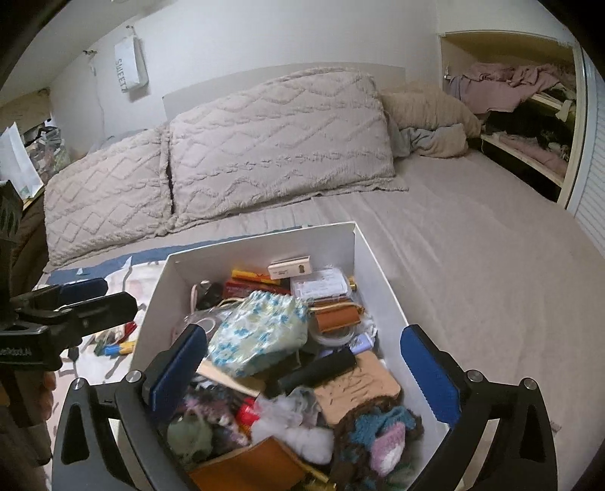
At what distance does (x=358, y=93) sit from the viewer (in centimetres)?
54.1

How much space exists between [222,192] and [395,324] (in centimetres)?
54.2

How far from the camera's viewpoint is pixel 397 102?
0.659 m

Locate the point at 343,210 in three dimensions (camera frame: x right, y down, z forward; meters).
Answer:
(0.090, -0.115, 0.535)

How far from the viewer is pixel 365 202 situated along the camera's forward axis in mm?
553

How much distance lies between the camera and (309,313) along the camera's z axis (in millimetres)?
241

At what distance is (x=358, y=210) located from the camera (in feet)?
1.728

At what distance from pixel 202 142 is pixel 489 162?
3.486 ft

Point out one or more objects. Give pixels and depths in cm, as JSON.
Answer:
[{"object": "black cylinder", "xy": [318, 372], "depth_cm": 19.8}, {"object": "white cardboard box", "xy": [359, 257], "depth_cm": 29.5}]

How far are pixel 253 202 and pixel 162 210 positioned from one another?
290 millimetres

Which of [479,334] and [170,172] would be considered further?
[170,172]

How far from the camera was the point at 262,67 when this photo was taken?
0.756 meters

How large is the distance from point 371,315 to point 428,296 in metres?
0.124

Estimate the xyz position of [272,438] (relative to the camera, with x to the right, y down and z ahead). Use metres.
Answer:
(-0.025, 0.138, 0.140)

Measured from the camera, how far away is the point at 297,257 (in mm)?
316

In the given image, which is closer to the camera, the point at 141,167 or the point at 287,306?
the point at 287,306

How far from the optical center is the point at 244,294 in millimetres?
279
